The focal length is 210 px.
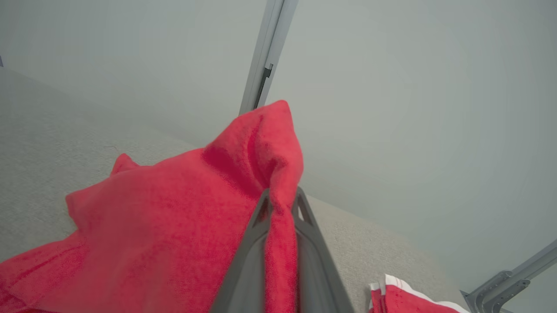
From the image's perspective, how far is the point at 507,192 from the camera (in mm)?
555

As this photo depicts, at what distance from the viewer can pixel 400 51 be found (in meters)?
0.488

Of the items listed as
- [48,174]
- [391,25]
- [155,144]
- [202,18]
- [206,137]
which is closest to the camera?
[48,174]

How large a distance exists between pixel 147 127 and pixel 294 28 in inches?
16.11

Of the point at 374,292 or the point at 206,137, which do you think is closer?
the point at 374,292

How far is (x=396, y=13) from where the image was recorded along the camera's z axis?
18.11 inches

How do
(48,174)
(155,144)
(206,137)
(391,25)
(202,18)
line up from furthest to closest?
1. (206,137)
2. (202,18)
3. (391,25)
4. (155,144)
5. (48,174)

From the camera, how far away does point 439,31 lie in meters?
0.455

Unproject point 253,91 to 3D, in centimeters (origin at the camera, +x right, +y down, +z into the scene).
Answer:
(-6.8, -23.2, 60.3)

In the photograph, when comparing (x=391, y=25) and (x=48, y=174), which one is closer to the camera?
(x=48, y=174)

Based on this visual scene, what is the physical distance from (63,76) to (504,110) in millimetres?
1315

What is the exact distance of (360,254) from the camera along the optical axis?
0.954ft

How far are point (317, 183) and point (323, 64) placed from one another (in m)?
0.334

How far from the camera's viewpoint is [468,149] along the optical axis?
53.7 cm

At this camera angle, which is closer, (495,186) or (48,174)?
(48,174)

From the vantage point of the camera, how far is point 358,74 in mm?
527

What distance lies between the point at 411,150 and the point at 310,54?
14.30 inches

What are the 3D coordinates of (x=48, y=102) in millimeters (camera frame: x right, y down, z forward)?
(-395, -123, 351)

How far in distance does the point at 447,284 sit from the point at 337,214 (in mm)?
186

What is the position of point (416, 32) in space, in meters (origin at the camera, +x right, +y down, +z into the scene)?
(0.309, -0.317, 0.465)

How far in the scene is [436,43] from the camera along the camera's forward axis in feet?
1.524

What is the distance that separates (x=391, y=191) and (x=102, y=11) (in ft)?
3.259

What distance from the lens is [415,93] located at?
1.691 feet
